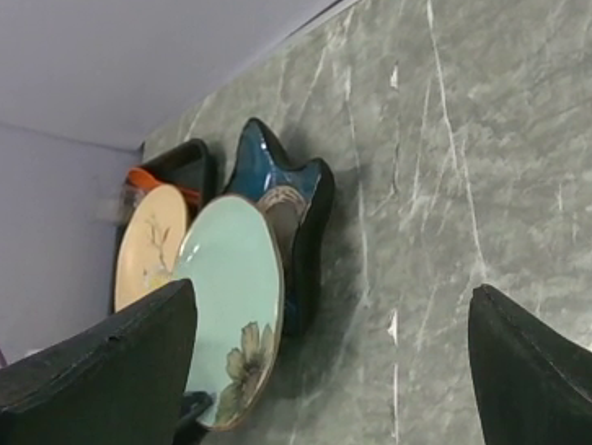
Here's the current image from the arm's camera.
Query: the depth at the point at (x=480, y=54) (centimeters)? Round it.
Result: 44 cm
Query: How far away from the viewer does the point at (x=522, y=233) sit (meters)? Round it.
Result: 0.39 m
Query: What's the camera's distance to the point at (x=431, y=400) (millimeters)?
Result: 424 mm
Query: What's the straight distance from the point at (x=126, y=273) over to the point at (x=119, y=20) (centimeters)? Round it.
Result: 32 cm
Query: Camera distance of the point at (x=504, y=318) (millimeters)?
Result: 114 mm
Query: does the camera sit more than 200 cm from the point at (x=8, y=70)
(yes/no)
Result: No
